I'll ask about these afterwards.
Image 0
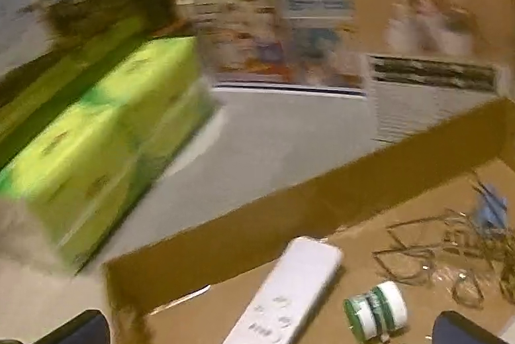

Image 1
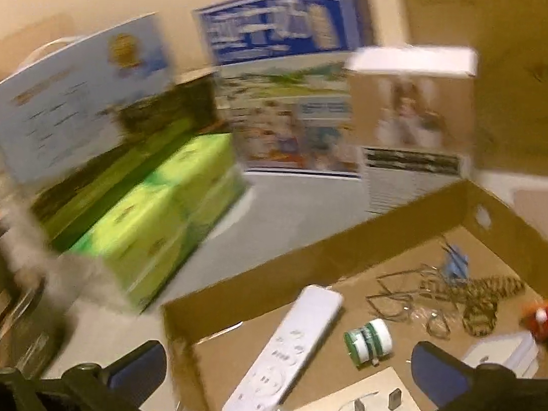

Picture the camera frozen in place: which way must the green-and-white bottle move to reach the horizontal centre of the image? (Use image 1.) Left
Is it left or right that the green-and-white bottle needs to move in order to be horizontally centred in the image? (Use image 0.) Left
